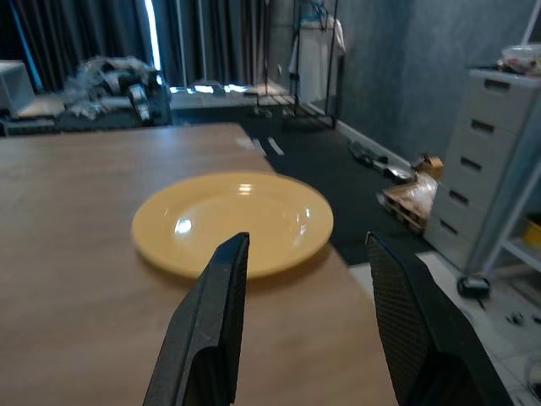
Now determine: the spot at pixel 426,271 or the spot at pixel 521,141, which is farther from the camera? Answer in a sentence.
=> The spot at pixel 521,141 is the more distant one.
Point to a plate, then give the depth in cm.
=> 232,222, 38.6 centimetres
